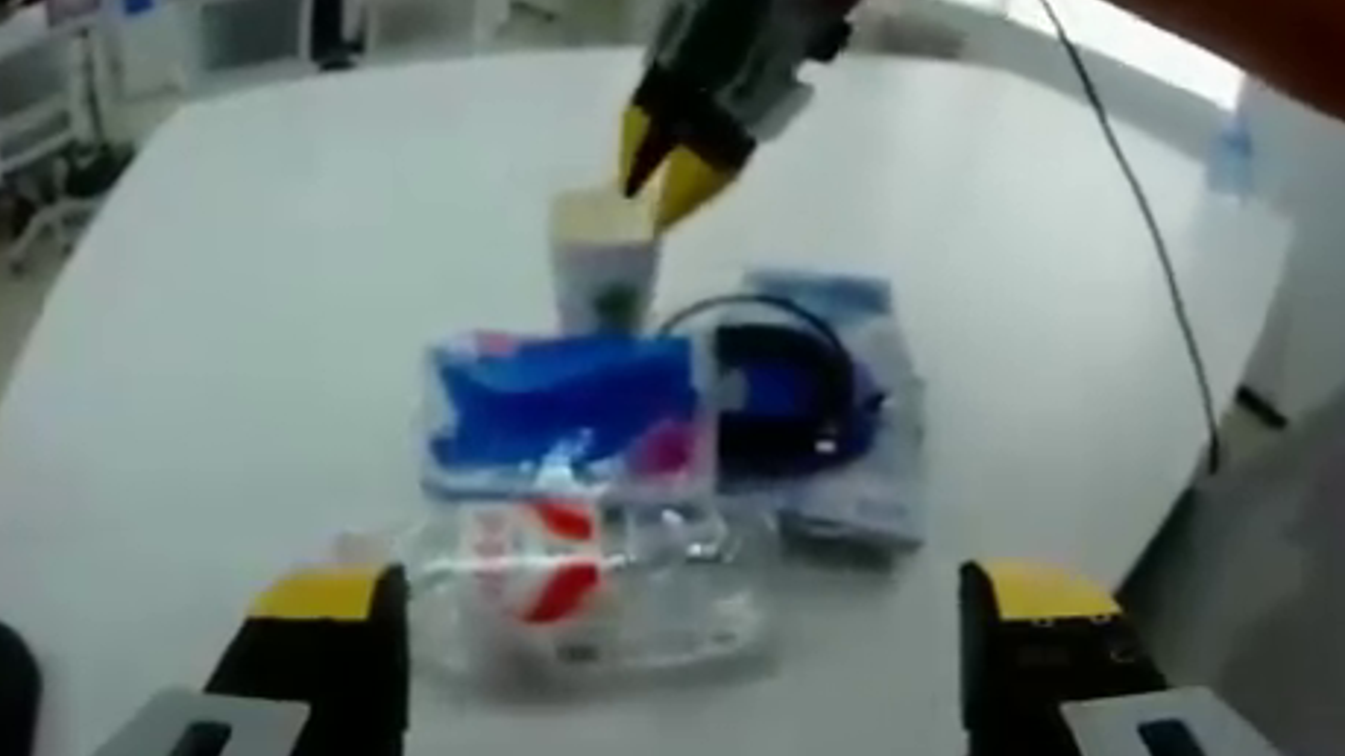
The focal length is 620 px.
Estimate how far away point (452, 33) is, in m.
2.05
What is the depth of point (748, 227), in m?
0.52
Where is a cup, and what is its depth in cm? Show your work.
Position in the image: (605, 247)
Edges: (552, 260), (657, 260)
Size in pixels = 657 - 552 = 105 px
True size ~ 5.6 cm
Depth = focal length * true size / size in pixels = 620 * 5.6 / 105 = 33.1 cm
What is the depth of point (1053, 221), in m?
0.64
